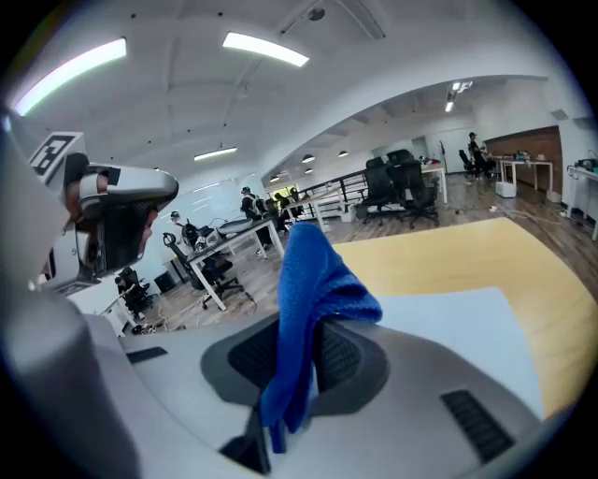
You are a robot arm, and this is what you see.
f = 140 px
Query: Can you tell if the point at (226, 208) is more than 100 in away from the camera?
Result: yes
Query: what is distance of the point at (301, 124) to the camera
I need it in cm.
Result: 305.9 cm
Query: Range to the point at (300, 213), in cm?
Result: 411.1 cm
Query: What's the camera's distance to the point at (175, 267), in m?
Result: 3.322 m
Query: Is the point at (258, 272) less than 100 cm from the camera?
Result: no
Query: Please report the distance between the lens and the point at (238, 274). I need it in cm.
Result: 252.9 cm
